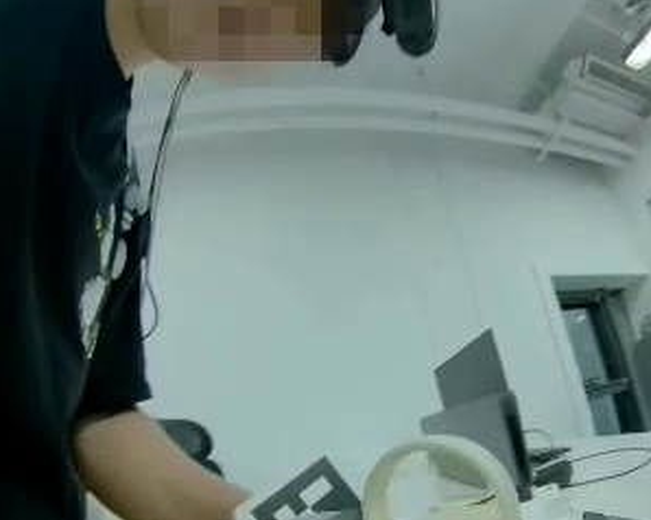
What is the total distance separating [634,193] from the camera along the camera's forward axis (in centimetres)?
210.4

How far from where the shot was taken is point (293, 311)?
182.3 cm

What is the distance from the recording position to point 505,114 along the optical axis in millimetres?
2020

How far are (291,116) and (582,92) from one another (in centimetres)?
204.8

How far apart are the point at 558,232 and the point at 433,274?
1128 mm

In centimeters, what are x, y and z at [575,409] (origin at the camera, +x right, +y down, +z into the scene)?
(145.8, 85.0, 143.2)

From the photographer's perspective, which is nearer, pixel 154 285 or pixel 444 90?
pixel 154 285

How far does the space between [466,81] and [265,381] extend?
103.92 inches

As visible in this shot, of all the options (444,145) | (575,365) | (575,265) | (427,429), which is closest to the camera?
(427,429)

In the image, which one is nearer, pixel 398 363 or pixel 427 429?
pixel 427 429

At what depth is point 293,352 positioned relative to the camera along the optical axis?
170.9 cm

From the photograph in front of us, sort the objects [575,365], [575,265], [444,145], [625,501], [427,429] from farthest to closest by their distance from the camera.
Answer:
[444,145] → [575,265] → [575,365] → [427,429] → [625,501]

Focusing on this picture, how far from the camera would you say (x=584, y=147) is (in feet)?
7.068

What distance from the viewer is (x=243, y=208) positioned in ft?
7.106

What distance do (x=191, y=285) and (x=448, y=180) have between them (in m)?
1.762

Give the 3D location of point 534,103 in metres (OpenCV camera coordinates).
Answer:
(1.689, -1.525, 2.575)

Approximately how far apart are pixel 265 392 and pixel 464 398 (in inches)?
38.74

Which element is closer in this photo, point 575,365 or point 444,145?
point 575,365

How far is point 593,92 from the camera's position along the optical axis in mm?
1942

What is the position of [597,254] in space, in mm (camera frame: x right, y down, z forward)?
(2033, -173, 2015)

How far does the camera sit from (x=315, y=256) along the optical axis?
1.985 metres

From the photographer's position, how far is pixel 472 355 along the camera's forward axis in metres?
1.005

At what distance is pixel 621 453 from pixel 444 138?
2.479 m
